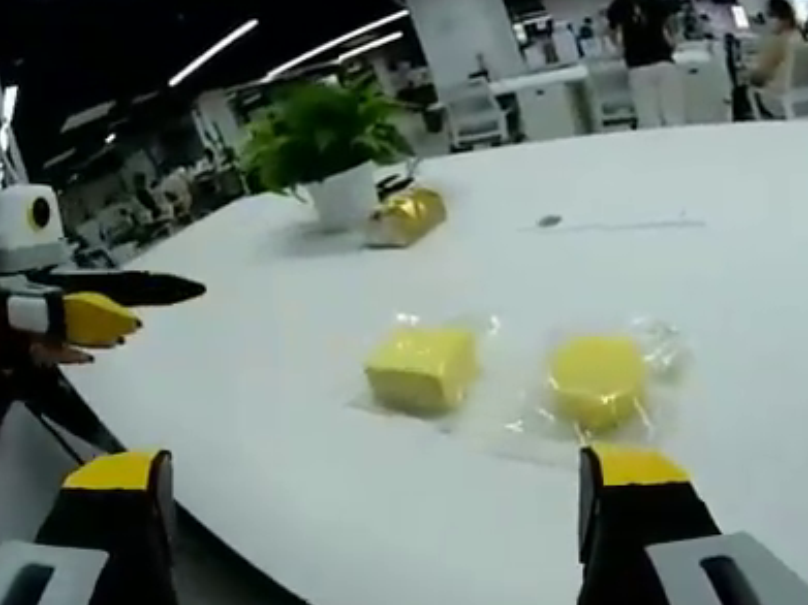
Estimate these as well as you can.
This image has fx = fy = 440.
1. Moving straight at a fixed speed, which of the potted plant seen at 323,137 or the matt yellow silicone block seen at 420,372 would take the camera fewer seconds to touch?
the matt yellow silicone block
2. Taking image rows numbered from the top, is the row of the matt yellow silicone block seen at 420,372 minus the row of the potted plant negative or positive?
positive
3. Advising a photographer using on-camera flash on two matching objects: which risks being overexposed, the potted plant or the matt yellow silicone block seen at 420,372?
the matt yellow silicone block
